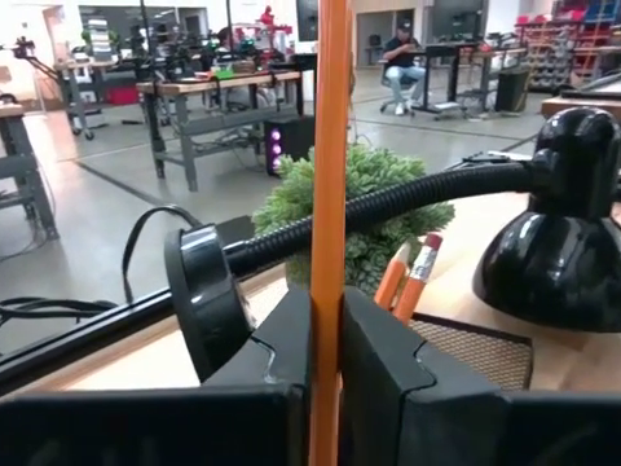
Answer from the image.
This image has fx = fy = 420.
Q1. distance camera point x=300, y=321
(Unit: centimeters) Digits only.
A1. 8.3

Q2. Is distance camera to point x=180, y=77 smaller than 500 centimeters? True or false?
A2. True

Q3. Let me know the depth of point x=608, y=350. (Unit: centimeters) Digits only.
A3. 32.5

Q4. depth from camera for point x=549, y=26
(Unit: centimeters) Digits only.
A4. 485.9

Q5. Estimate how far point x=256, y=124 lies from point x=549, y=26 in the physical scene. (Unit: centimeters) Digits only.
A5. 366.9

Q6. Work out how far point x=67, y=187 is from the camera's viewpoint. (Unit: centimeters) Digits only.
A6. 360.0

